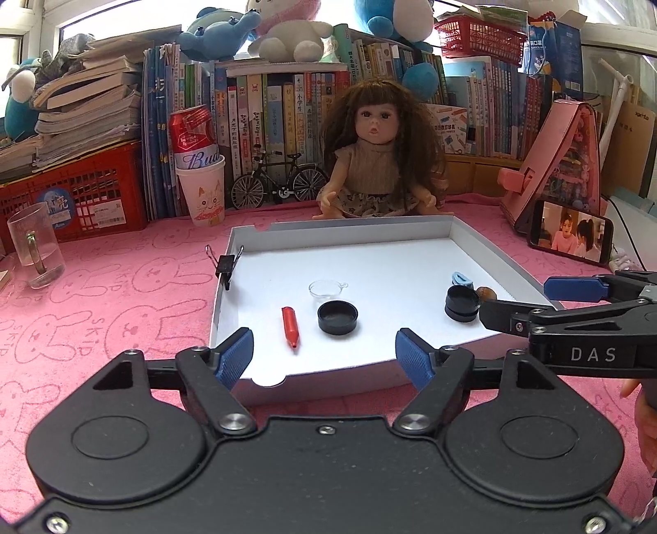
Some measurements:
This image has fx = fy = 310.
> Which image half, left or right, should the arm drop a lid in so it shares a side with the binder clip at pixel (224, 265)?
left
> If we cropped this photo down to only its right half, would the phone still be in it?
yes
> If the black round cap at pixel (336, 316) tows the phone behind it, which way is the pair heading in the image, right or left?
left
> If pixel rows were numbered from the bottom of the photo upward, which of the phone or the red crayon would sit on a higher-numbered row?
the phone
